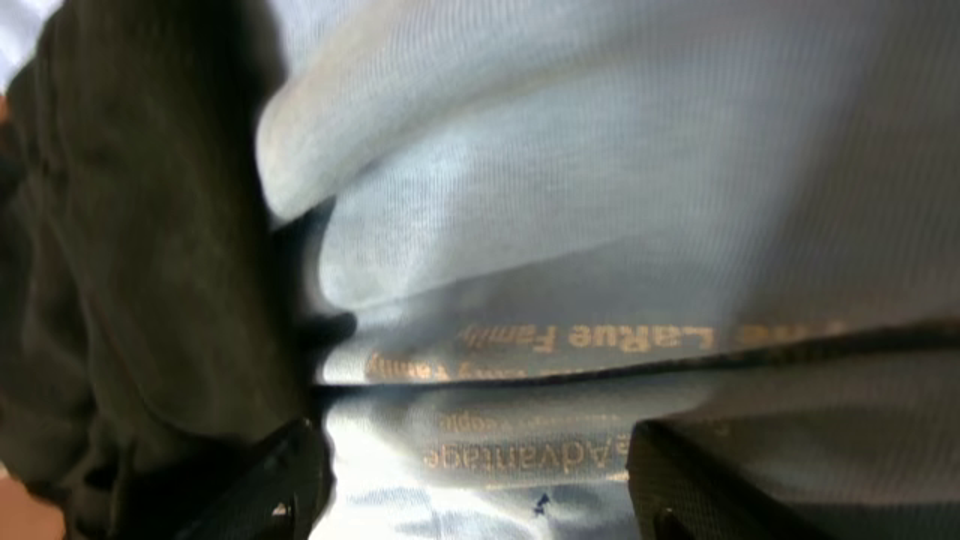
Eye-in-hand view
[request] Could you work out how far sideways the hand needs to shift to line up with the black cloth seen at (152, 377)? [cm] No need to be exact.
[reply] Something like 8 centimeters left.
